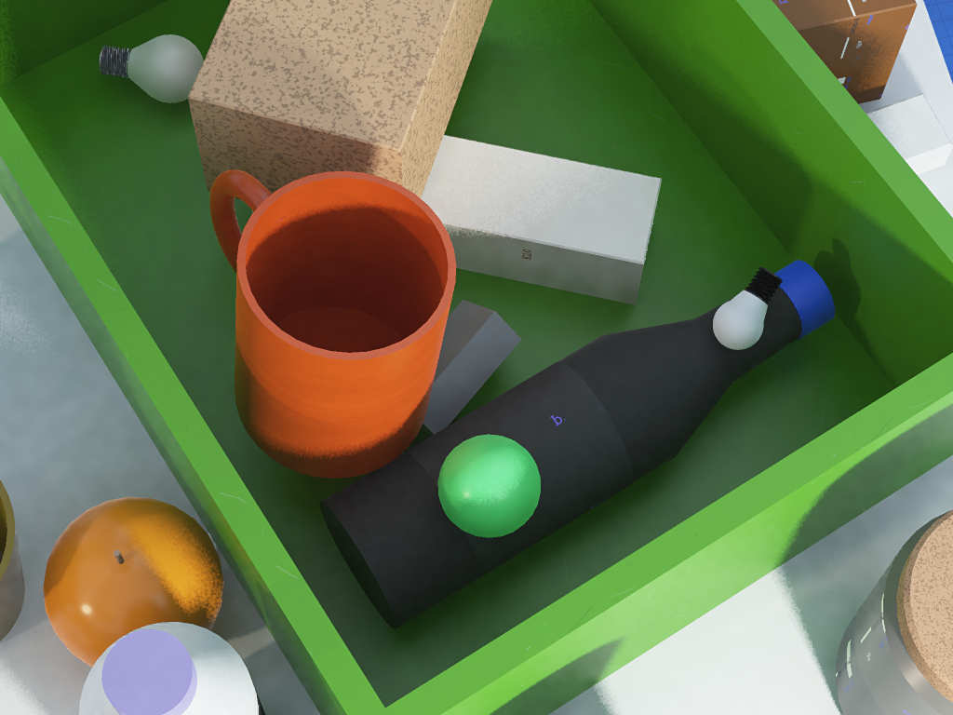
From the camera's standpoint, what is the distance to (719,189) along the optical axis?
2.883 ft

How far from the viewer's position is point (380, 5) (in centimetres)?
78.2

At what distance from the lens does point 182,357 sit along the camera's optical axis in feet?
2.762

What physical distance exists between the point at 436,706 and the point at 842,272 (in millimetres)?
285

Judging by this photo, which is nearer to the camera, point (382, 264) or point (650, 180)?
point (382, 264)

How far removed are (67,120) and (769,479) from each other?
1.272 feet

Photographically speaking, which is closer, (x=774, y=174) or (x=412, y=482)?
(x=412, y=482)

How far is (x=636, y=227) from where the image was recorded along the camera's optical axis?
2.699 ft

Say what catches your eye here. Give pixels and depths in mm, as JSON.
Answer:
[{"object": "mug", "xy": [335, 296], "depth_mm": 794}, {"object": "bottle", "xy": [570, 441], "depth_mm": 765}]

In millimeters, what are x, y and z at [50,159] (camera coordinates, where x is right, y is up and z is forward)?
(-197, 92, 881)

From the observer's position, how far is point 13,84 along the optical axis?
2.943 feet

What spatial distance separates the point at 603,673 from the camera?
2.552ft

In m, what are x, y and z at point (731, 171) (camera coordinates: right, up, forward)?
(0.117, 0.085, 0.875)

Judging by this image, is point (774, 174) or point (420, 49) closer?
point (420, 49)

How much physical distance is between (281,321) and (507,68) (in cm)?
18.9

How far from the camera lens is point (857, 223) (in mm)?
788

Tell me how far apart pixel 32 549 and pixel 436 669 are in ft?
0.590

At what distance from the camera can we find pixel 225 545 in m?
0.760
